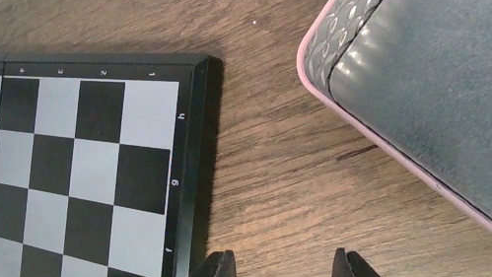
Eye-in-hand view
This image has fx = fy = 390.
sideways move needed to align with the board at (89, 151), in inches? 4.1 to the left
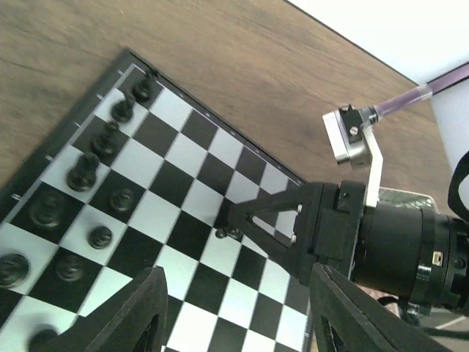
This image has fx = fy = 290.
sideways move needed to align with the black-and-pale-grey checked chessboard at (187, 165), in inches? 1.7 to the left
